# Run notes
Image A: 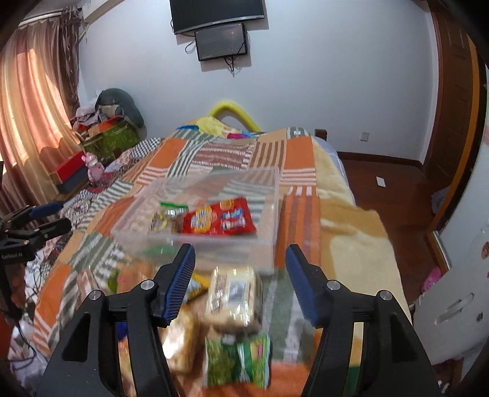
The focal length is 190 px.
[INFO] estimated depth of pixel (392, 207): 104 cm
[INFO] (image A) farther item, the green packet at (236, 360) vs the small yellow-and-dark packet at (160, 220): The small yellow-and-dark packet
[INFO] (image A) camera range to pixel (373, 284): 18 cm
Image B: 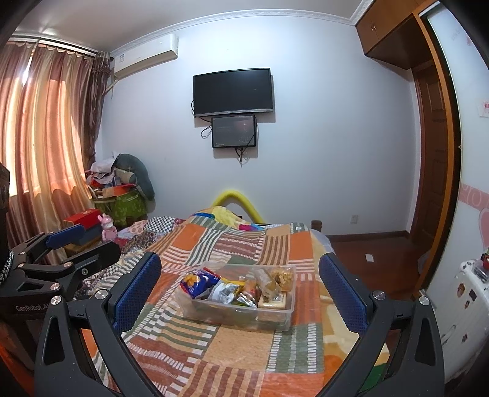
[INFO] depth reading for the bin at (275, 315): 31 cm
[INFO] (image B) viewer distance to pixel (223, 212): 110 cm
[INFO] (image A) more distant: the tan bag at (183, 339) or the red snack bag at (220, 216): The red snack bag
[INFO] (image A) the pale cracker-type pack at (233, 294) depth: 19 cm
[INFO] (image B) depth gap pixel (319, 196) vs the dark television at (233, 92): 22 cm
